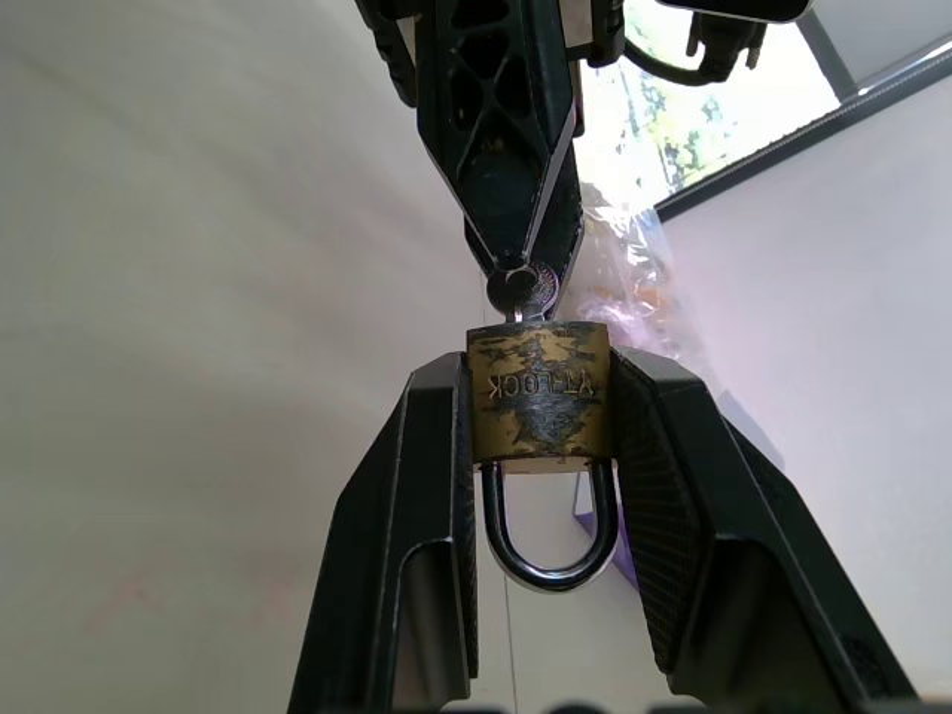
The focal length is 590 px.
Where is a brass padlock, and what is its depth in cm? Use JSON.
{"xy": [540, 372], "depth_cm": 9.3}
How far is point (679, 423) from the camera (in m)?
0.070
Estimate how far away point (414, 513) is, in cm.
6.3
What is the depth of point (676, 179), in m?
1.016
